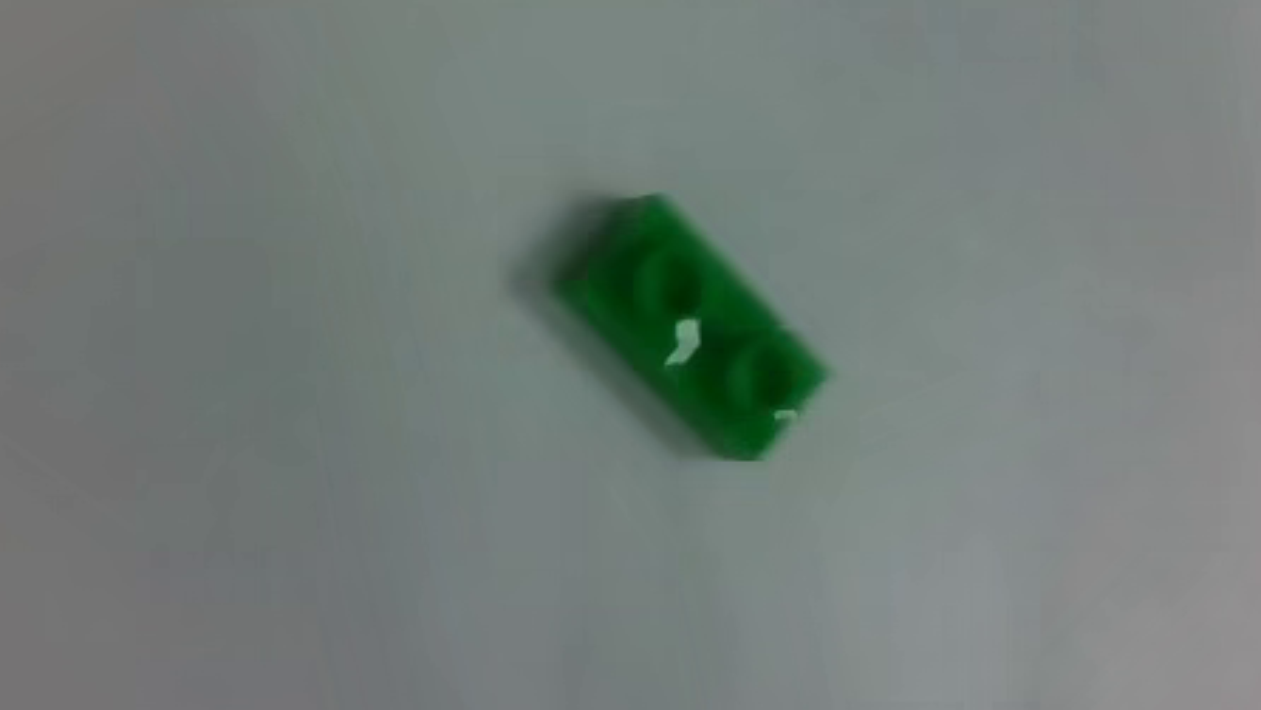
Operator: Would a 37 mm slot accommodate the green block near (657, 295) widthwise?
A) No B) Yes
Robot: B
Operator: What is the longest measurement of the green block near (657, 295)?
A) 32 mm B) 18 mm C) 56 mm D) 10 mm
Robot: A
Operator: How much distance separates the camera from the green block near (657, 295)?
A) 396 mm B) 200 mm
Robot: B
